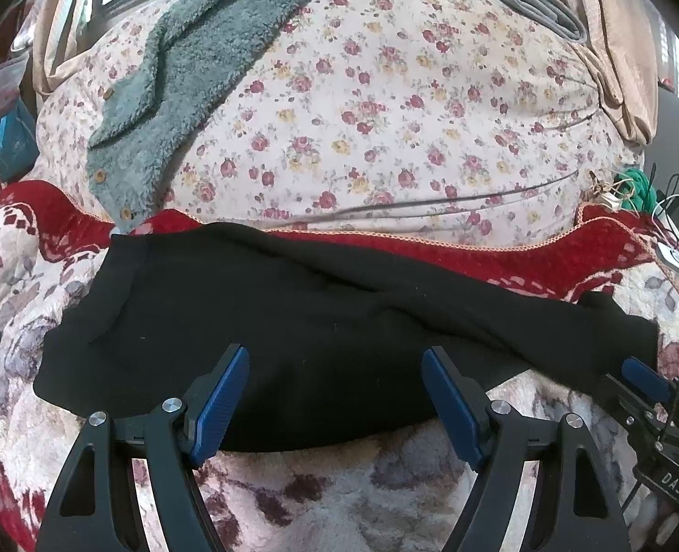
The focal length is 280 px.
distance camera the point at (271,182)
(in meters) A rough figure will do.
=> ~0.38 m
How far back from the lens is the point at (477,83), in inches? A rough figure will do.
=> ~14 in
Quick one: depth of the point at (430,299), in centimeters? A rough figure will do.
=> ~21 cm
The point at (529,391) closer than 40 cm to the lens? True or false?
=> True
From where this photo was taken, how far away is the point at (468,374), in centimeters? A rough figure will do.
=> ~17 cm
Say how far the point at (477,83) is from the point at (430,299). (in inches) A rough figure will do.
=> ~17 in
